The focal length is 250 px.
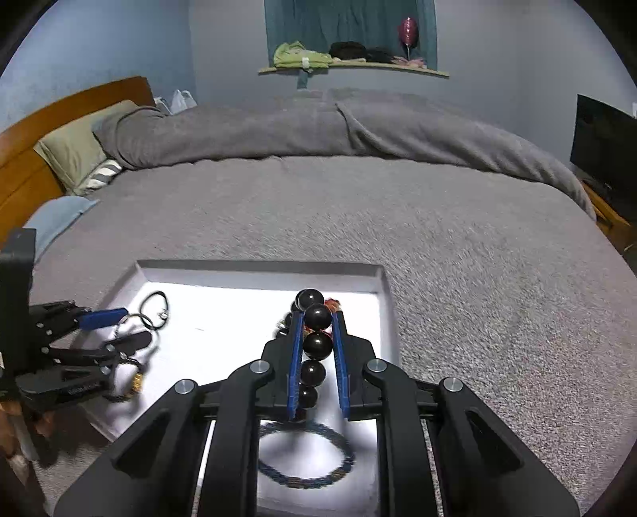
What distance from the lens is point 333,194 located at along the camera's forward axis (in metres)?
0.393

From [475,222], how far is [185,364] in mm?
400

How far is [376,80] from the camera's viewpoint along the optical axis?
1.579 meters

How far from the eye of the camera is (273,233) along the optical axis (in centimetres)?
31.8

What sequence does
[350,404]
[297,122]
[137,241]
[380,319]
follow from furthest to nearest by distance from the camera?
[297,122]
[137,241]
[380,319]
[350,404]

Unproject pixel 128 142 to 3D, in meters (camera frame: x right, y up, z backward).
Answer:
(-0.775, 0.489, -0.707)

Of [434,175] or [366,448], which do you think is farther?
[434,175]

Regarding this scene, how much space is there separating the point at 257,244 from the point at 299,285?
0.350 ft

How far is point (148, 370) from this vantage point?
0.170 metres

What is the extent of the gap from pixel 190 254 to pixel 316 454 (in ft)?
0.922

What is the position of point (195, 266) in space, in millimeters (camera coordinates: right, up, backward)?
(-127, -6, -238)

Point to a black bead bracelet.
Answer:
(317,344)

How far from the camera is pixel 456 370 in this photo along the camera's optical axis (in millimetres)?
152

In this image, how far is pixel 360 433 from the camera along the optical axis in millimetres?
128

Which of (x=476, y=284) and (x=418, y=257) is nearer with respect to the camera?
(x=476, y=284)

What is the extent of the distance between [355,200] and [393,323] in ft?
0.829

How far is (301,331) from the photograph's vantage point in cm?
9.9

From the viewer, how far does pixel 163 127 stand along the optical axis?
2.591 feet
